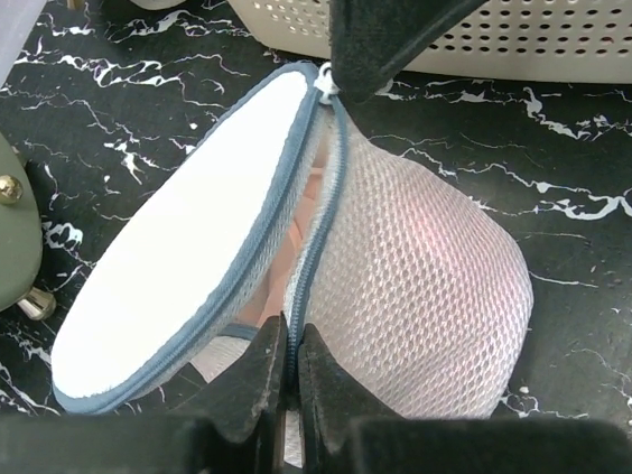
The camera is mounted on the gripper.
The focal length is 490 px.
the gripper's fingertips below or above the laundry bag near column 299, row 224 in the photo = below
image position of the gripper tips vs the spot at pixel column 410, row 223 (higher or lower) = lower
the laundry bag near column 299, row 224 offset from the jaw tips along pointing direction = 1 in
